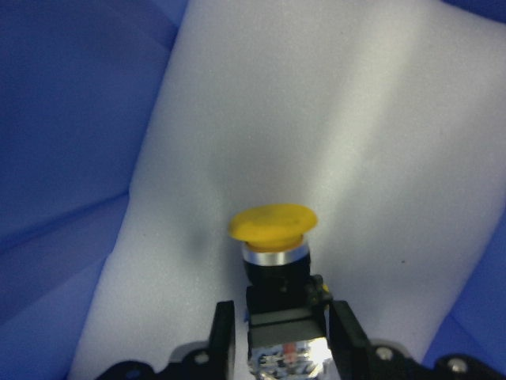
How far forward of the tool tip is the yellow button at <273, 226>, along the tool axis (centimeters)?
0.6
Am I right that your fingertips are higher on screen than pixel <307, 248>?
no
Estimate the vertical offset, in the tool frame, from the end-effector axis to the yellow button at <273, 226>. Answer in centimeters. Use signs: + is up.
4.1
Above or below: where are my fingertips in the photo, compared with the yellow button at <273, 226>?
below
